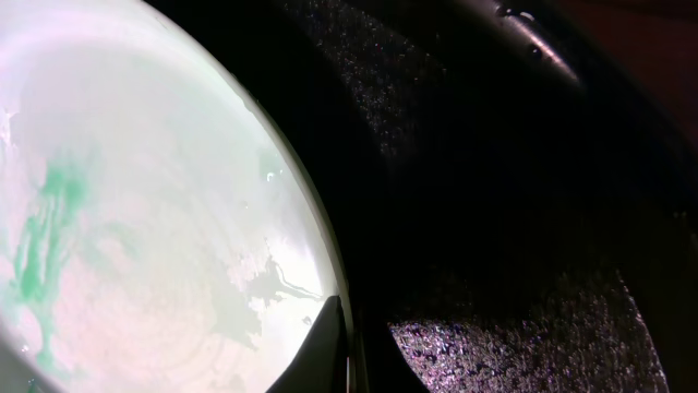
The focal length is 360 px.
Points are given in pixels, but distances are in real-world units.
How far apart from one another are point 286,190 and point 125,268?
7.1 centimetres

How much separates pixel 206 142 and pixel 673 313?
12.2 cm

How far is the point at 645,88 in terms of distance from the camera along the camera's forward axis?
69 mm

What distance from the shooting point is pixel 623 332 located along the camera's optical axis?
0.266 feet

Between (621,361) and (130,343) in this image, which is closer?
(621,361)

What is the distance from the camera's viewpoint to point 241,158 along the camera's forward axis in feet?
0.326

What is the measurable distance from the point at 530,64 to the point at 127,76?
10.9 centimetres

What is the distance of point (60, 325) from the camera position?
14.2cm

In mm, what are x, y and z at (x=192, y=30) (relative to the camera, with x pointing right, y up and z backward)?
(-40, 44, -93)

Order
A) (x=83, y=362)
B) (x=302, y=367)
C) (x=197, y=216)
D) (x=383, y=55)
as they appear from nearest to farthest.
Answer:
1. (x=302, y=367)
2. (x=383, y=55)
3. (x=197, y=216)
4. (x=83, y=362)

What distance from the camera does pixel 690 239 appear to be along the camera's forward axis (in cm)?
7.3

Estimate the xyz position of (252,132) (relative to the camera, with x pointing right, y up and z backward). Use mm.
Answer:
(-25, 17, -96)

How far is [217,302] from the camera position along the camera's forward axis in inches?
4.49

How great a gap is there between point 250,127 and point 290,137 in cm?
1.2

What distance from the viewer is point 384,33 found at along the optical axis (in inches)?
3.20

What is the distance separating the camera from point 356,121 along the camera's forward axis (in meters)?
0.086

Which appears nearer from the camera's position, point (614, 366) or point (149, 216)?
point (614, 366)

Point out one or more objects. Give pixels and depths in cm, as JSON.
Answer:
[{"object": "smeared plate", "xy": [142, 218], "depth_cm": 11.5}, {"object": "tray", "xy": [491, 164], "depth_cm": 8.1}]
